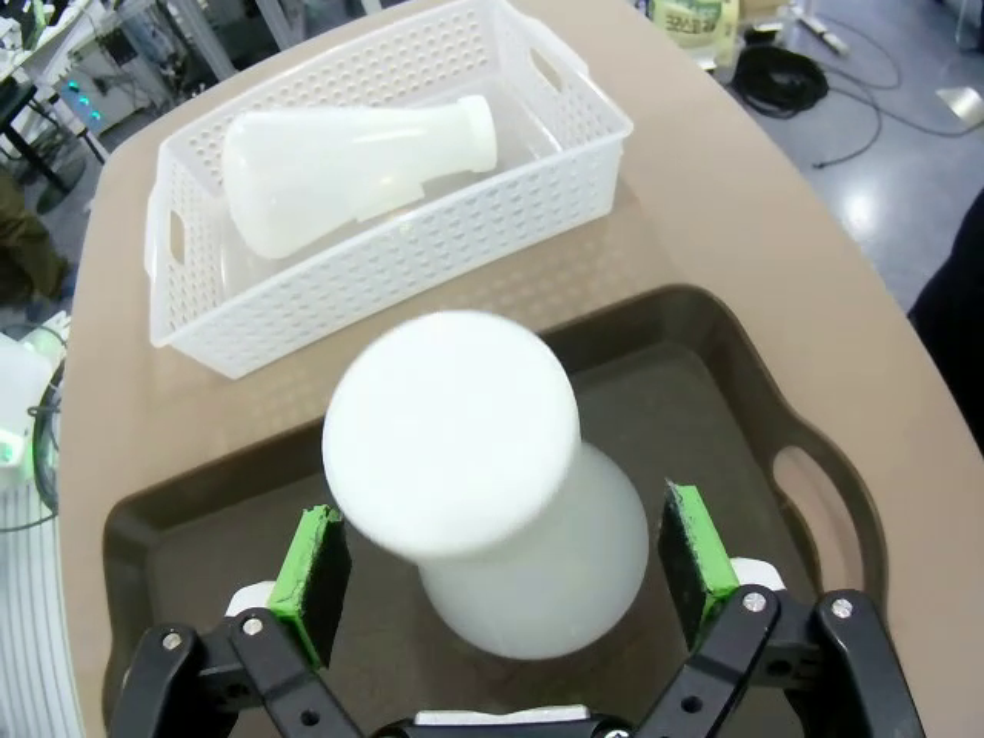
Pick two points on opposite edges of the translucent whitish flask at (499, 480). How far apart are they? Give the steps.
Physical size ~ 4.2 cm
Endpoints: (387, 548), (578, 434)
Apparent size = sqrt((578 - 387)**2 + (548 - 434)**2) = 222 px
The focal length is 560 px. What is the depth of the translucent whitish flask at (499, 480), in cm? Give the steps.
Distance from the camera = focal length * physical size / apparent size = 560 * 4.2 / 222 = 10.6 cm
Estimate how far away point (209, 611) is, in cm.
27.5
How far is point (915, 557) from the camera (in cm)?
21.9
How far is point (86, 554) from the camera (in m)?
0.307
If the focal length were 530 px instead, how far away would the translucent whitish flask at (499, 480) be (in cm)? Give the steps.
Distance from the camera = focal length * physical size / apparent size = 530 * 4.2 / 222 = 10.0 cm
